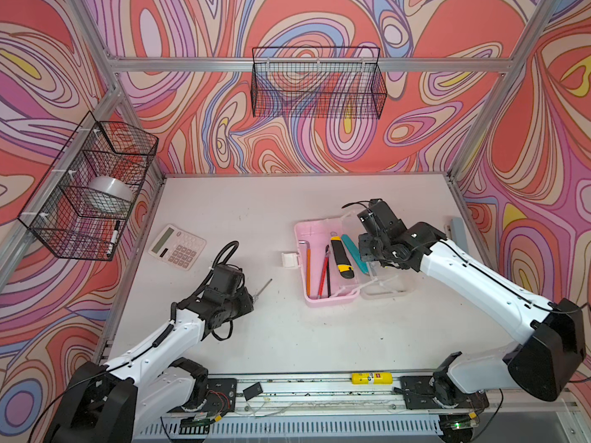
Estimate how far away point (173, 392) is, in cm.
57.9
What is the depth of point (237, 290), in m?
0.795
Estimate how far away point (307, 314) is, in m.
0.886
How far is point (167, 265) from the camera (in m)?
0.967
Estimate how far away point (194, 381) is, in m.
0.637
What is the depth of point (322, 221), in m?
0.992
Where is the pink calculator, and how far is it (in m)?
(175, 245), 0.999 m
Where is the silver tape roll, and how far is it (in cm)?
(104, 187), 74.9 cm
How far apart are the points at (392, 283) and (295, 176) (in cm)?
56.6
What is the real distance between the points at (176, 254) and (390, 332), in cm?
68.1
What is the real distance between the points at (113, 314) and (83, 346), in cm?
12.4
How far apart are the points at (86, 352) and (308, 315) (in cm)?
60.6
